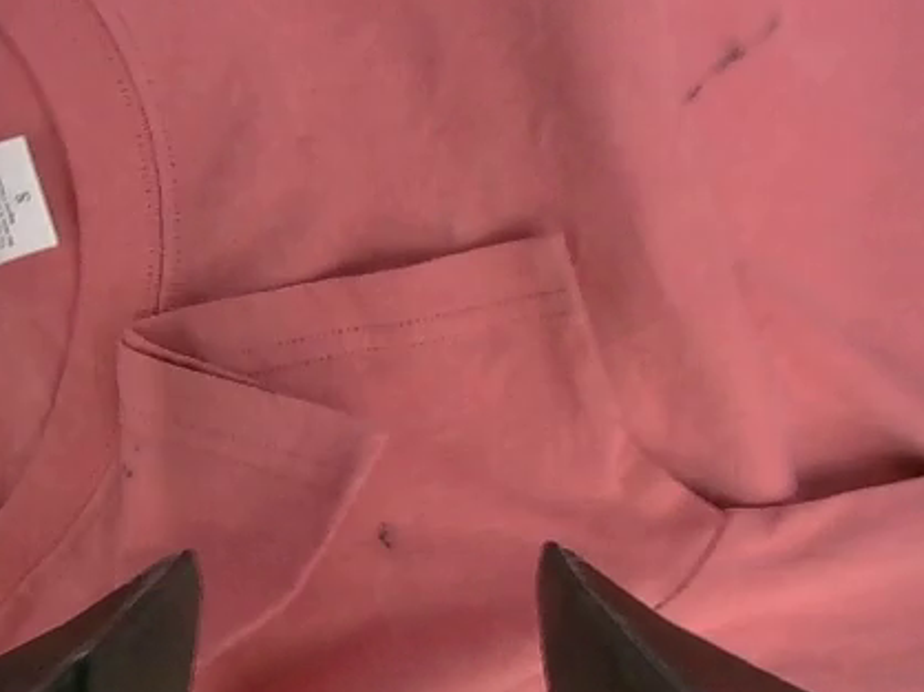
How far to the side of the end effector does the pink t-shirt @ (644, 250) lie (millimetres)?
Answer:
right by 76
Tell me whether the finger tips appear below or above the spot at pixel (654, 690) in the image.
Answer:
above
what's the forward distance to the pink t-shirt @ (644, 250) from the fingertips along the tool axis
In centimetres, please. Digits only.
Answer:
11.7
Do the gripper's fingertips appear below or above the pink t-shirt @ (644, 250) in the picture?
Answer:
below
